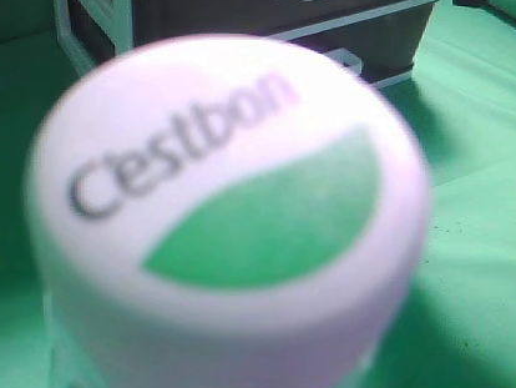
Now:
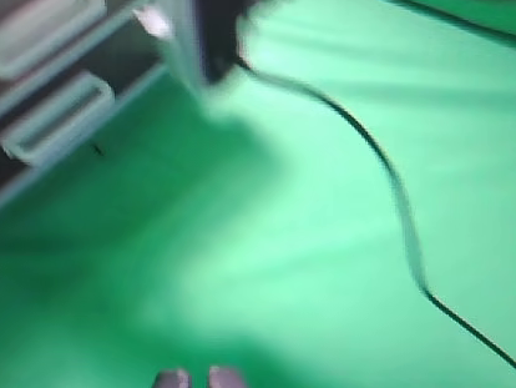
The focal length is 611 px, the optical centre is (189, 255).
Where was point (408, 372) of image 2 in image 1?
out of view
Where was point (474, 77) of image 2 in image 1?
out of view
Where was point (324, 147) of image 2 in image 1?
out of view
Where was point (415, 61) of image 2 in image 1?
out of view
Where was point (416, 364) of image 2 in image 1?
out of view
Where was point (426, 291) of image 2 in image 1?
out of view
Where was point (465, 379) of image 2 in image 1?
out of view
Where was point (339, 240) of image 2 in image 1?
out of view
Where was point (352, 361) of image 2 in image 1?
out of view
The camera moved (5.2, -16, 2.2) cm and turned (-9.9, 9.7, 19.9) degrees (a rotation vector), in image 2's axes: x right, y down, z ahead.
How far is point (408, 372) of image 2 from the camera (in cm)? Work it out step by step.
Match in image 1: out of view, so can't triangulate
Depth: about 46.7 cm
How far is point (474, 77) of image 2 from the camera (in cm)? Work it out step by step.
Match in image 1: out of view, so can't triangulate
Depth: about 61.6 cm
